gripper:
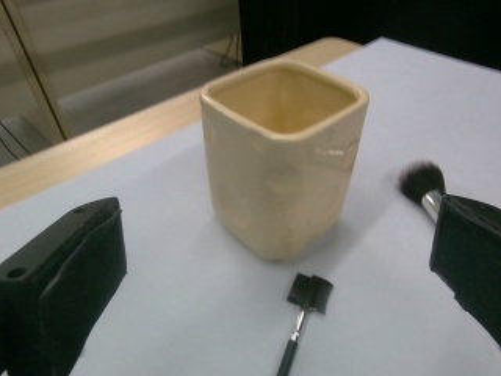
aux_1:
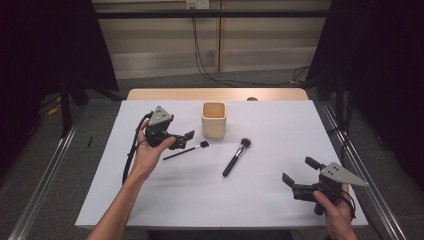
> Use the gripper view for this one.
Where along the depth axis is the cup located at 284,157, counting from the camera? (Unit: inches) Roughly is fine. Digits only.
7
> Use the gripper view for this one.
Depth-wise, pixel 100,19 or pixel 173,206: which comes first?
pixel 173,206
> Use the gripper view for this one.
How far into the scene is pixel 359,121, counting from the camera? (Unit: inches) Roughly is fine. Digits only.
8
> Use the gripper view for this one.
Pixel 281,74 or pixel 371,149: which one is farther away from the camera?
pixel 371,149
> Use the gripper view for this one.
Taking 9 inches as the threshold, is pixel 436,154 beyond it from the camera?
Yes.
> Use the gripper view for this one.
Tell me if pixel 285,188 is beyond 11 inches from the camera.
No.
